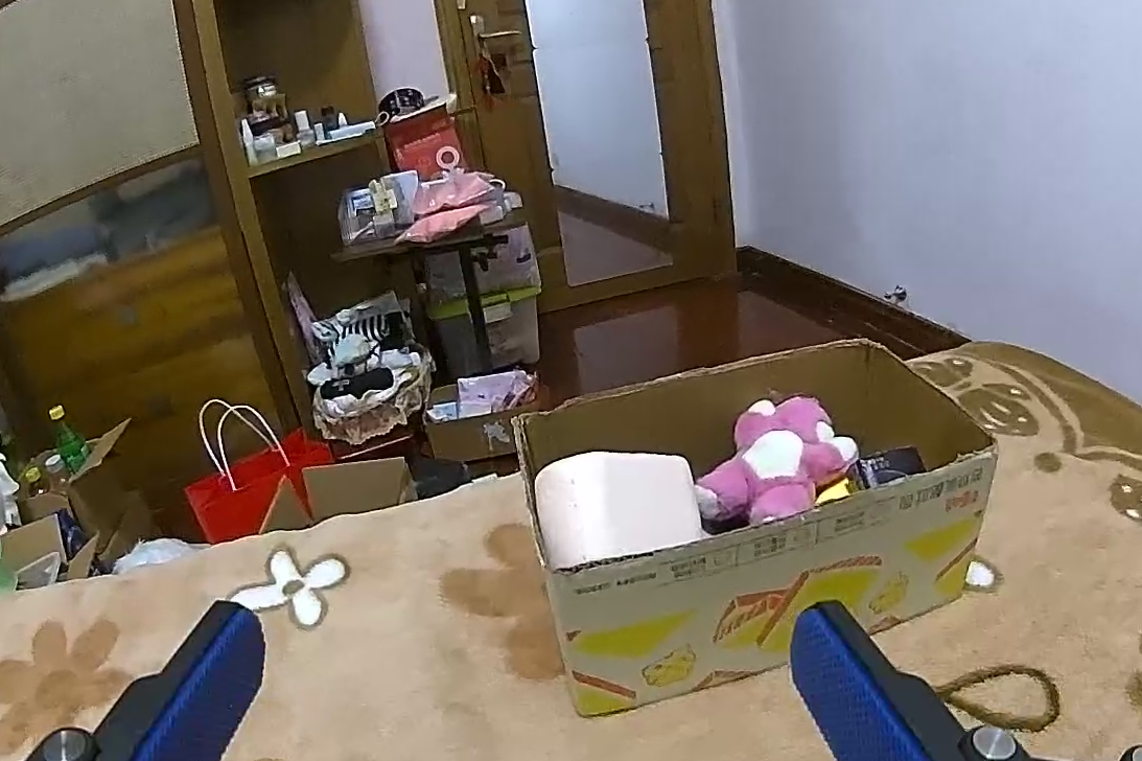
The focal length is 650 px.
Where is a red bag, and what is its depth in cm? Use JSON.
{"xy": [232, 502], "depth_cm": 87.5}
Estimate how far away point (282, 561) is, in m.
0.47
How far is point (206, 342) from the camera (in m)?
1.31
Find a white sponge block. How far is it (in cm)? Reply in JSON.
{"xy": [603, 507], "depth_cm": 26.8}
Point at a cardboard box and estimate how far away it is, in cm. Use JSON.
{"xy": [661, 625], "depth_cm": 28.1}
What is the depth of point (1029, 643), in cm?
26.6
